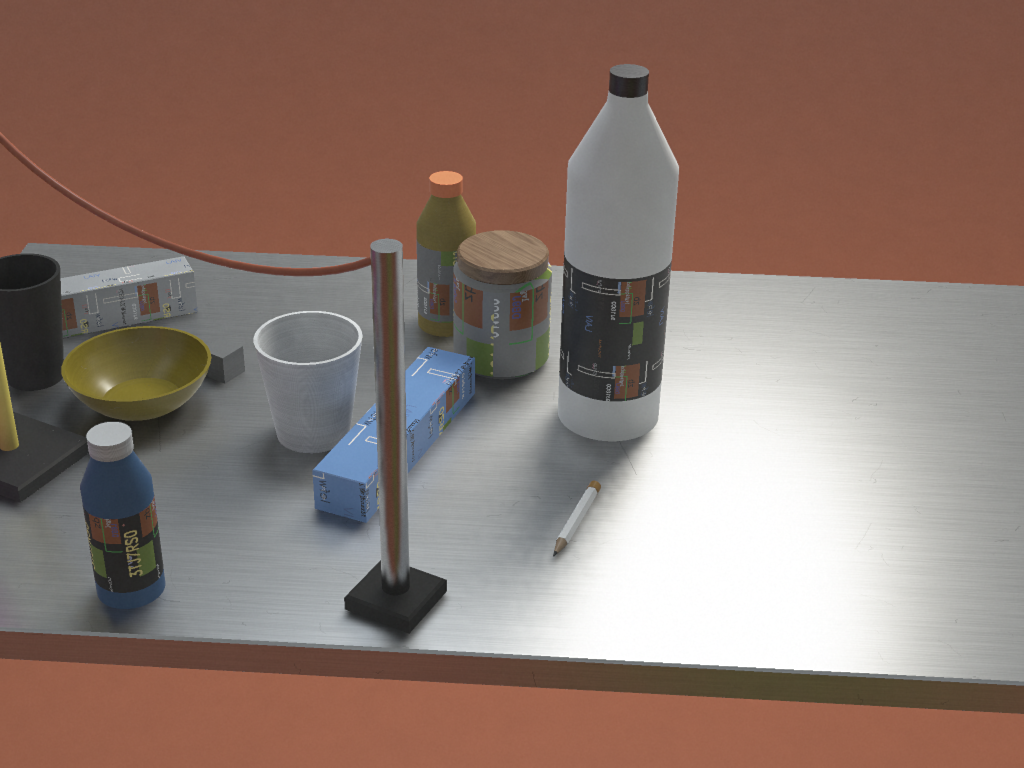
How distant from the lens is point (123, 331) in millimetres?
1348

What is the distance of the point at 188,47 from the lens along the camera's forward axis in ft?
15.116

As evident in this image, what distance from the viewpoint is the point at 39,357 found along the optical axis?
1318mm

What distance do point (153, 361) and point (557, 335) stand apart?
0.373 meters

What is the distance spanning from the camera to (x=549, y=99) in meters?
4.298

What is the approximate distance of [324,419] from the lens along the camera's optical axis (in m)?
1.241

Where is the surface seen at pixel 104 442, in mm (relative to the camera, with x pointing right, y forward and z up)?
(-277, 1030, -40)

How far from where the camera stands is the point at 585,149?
3.868ft

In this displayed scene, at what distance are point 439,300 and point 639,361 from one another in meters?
0.243

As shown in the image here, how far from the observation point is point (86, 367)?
4.346 feet

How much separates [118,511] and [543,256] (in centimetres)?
45.9

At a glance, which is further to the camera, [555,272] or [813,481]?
[555,272]

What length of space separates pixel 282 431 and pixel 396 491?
24.9 cm

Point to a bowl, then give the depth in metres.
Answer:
[137, 371], 1.350 metres

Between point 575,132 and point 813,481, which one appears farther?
point 575,132

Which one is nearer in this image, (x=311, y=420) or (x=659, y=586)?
(x=659, y=586)

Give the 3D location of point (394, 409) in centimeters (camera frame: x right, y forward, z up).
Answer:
(-7.8, 100.2, -1.7)

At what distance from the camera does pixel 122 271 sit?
4.702 ft

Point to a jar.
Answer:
(502, 303)
